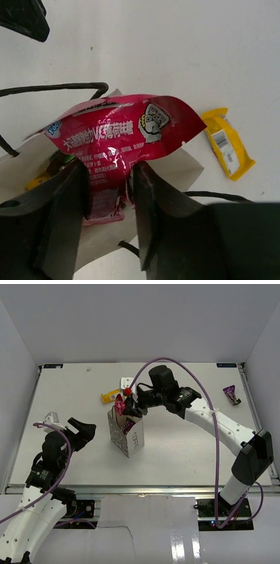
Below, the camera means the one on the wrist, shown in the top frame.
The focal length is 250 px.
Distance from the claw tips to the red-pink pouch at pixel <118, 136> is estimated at 3 cm.
